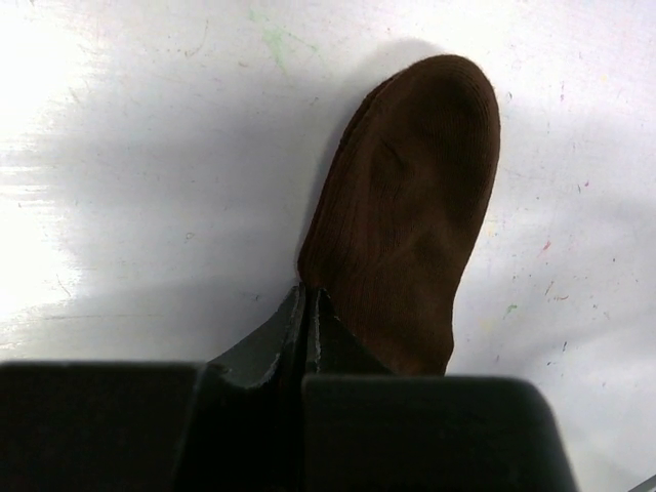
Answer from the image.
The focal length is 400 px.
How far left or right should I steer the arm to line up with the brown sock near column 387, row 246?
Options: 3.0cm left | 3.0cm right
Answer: 3.0cm right
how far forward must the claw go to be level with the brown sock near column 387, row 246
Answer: 2.2cm
